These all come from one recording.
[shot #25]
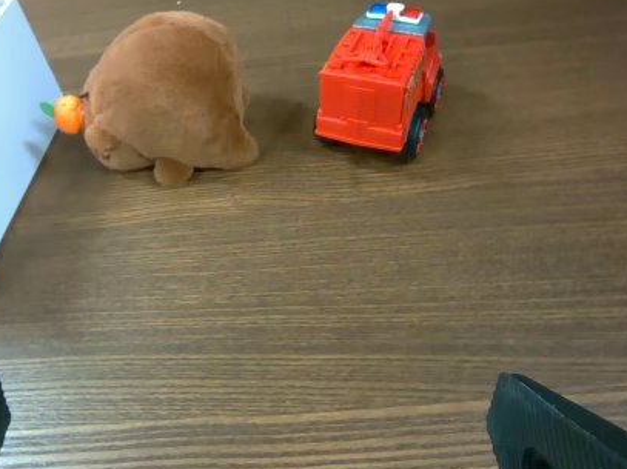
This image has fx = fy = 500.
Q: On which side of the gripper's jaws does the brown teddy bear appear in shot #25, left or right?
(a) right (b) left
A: (b) left
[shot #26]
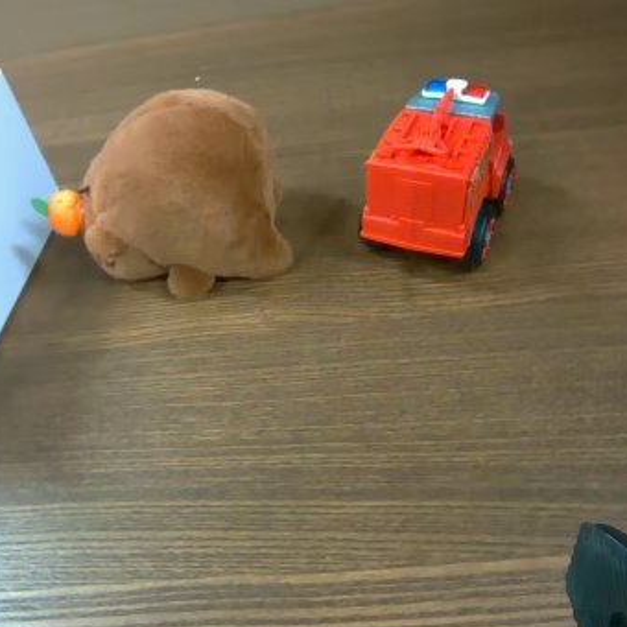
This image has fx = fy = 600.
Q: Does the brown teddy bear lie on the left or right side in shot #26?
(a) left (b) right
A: (a) left
